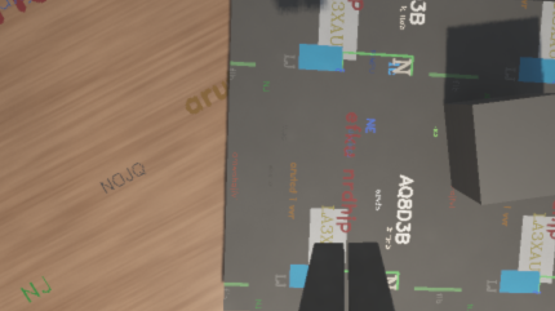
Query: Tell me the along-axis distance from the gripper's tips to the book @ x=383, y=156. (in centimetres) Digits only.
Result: 10.8
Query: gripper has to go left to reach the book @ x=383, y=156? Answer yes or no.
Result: No
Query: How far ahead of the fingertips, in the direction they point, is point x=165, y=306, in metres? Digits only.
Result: 0.098
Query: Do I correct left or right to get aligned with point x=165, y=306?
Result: left
